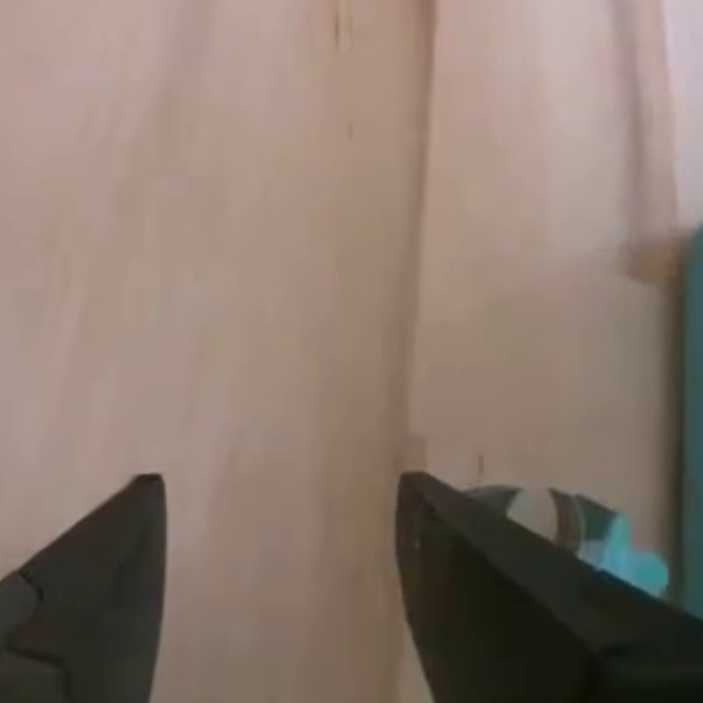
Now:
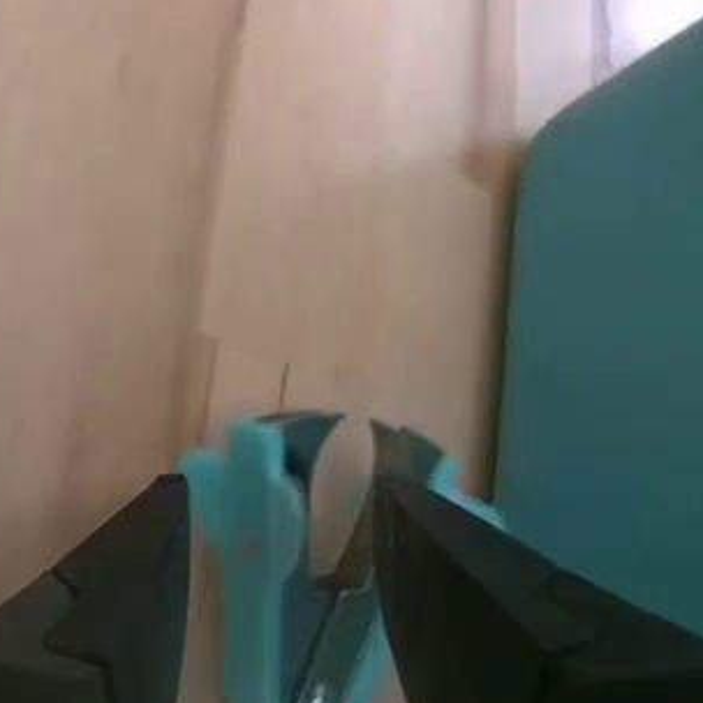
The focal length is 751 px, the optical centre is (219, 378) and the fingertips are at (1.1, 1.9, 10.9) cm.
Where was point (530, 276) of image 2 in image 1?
[697, 358]
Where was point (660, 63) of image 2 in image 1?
out of view
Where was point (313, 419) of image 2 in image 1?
[497, 492]
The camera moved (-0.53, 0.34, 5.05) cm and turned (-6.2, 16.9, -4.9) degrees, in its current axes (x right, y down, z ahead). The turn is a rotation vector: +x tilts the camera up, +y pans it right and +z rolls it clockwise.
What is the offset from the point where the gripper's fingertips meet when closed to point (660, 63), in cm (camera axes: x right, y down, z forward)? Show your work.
Match in image 1: out of view, so can't triangulate
Depth by eye ≈ 15.2 cm
Right of the camera = (x − centre x) × depth / focal length = (660 − 219) × 15.2 / 751 = 8.9 cm
Down from the camera = (y − centre y) × depth / focal length = (63 − 378) × 15.2 / 751 = -6.4 cm
Offset = (right, down, depth) − fingertips = (8.9, -6.4, 15.2) − (1.1, 1.9, 10.9) = (7.8, -8.3, 4.3) cm
Is that point where the fingertips would close? no
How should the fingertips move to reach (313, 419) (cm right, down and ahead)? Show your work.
Match in image 1: (497, 492)
Lens distortion: small
Corrected for the turn = (497, 492) rotated by (6.2, -16.9, 4.9) degrees = (256, 418)
Parallax in x = 256 − 313 = -57 px
Pixels from centre = 256 − 219 = 37 px
Depth = (focal length × move right − pixels from centre × move ahead) / parallax = (751 × (-0.53) − 37 × 5.05) / (-57) = (-398.03 − 186.85) / (-57) = -584.88 / (-57) = 10.3 cm
Right of the camera = (x − centre x) × depth / focal length = (313 − 219) × 10.3 / 751 = 1.3 cm
Down from the camera = (y − centre y) × depth / focal length = (419 − 378) × 10.3 / 751 = 0.6 cm
Offset = (right, down, depth) − fingertips = (1.3, 0.6, 10.3) − (1.1, 1.9, 10.9) = (0.2, -1.3, -0.6) cm
Is that point where the fingertips would close? maybe
